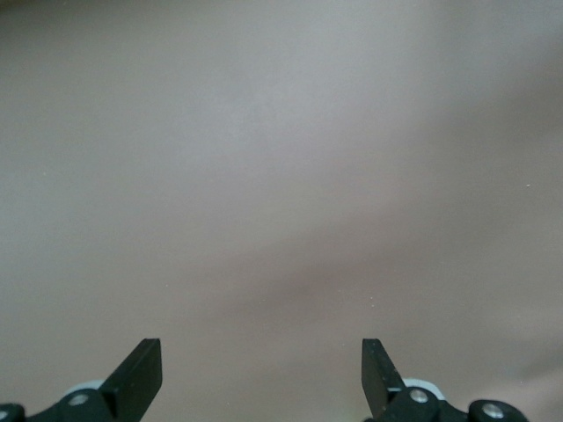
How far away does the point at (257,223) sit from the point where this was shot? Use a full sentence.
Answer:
The point at (257,223) appears at a camera distance of 608 millimetres.
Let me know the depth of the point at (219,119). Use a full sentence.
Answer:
Looking through the camera, the point at (219,119) is about 579 millimetres away.
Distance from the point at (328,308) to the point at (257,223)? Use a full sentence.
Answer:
The Euclidean distance from the point at (257,223) to the point at (328,308) measures 206 millimetres.
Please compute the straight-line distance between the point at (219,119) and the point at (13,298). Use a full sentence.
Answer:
In the real scene, the point at (219,119) and the point at (13,298) are separated by 506 millimetres, point to point.
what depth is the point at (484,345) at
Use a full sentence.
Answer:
In camera coordinates, the point at (484,345) has a depth of 647 millimetres.
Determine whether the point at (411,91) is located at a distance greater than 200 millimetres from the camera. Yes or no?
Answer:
Yes
